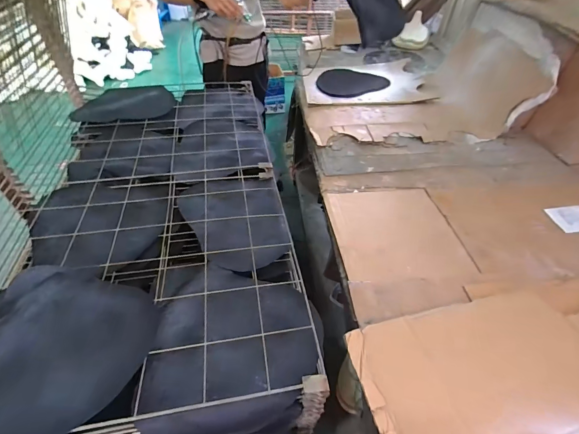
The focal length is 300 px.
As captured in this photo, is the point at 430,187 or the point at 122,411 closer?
the point at 122,411

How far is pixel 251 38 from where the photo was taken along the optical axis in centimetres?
140.9

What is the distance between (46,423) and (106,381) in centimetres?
8.3

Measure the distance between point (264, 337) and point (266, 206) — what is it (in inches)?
15.08

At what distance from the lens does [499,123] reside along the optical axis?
1296mm

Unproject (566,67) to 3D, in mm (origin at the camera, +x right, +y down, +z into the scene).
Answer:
(1094, -589, 1217)

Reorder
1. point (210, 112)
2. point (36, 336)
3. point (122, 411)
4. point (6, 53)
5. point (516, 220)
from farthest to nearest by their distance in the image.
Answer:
point (210, 112) > point (516, 220) > point (6, 53) > point (36, 336) > point (122, 411)

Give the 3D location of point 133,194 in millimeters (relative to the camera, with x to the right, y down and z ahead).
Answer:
(-434, -62, 837)

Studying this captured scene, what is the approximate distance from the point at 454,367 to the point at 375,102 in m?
1.203

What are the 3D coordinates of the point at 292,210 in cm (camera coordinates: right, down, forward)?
(1.6, -4.3, 195.8)

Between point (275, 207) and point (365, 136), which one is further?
point (365, 136)

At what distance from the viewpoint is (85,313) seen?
538 millimetres

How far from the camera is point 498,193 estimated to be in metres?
1.076

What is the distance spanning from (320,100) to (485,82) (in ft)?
2.612

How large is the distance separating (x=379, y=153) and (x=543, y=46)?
77.9cm

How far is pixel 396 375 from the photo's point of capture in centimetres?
60.6

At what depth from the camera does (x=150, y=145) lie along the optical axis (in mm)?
967

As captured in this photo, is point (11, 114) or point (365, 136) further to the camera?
point (365, 136)

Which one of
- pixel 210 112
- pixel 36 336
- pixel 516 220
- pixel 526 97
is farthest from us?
pixel 526 97

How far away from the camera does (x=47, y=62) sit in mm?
962

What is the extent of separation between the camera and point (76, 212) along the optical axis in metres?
0.754

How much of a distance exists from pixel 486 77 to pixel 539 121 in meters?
0.324

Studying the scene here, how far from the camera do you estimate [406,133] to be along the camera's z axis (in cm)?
127.3
